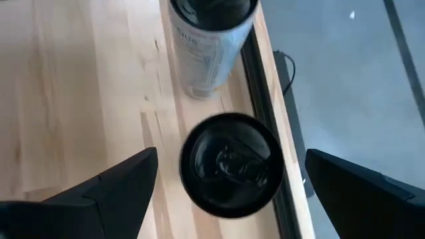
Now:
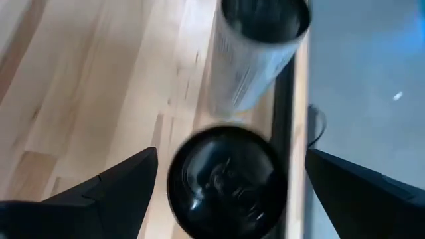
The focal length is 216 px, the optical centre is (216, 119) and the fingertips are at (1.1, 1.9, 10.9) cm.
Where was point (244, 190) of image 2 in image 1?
[247, 166]
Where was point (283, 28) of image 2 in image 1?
[236, 6]
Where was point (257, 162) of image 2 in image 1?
[251, 139]
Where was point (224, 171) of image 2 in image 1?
[225, 155]
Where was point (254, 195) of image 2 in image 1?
[256, 168]
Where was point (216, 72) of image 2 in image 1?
[184, 60]
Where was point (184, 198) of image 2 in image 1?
[198, 184]
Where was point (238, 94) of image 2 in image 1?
[211, 74]
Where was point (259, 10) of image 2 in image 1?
out of view
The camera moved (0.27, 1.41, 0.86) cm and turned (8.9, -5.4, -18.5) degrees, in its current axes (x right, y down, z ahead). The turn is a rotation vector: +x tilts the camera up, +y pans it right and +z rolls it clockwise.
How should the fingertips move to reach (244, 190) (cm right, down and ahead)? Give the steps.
Match in image 1: (247, 166)
Lens distortion: small
Without the rotation = (247, 166) rotated by (-8.9, 5.4, 18.5) degrees = (247, 215)
Parallax in y = 215 - 190 = 25 px
Pixels from centre = 215 - 119 = 96 px
Depth = (focal length * move down - pixels from centre * move ahead) / parallax = (216 * 1.41 - 96 * 0.86) / 25 = (304.56 - 82.56) / 25 = 222 / 25 = 8.9 cm
Right of the camera = (x - centre x) * depth / focal length = (244 - 216) * 8.9 / 216 = 1.2 cm
Down from the camera = (y - centre y) * depth / focal length = (190 - 119) * 8.9 / 216 = 2.9 cm
Offset = (right, down, depth) - fingertips = (1.2, 2.9, 8.9) - (1.1, 1.9, 10.9) = (0.1, 1.0, -2.0) cm
Between the fingers? yes
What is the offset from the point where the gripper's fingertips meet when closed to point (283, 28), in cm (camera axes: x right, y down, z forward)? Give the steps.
Match in image 1: (236, 6)
Lens distortion: small
Without the rotation = (236, 6) rotated by (-8.9, 5.4, 18.5) degrees = (283, 58)
Parallax in y = 58 - 28 = 30 px
Pixels from centre = 58 - 119 = -61 px
Depth = (focal length * move down - pixels from centre * move ahead) / parallax = (216 * 1.41 - (-61) * 0.86) / 30 = (304.56 - (-52.46)) / 30 = 357.02 / 30 = 11.9 cm
Right of the camera = (x - centre x) * depth / focal length = (283 - 216) * 11.9 / 216 = 3.7 cm
Down from the camera = (y - centre y) * depth / focal length = (28 - 119) * 11.9 / 216 = -5.0 cm
Offset = (right, down, depth) - fingertips = (3.7, -5.0, 11.9) - (1.1, 1.9, 10.9) = (2.6, -6.9, 1.0) cm
Between the fingers? no
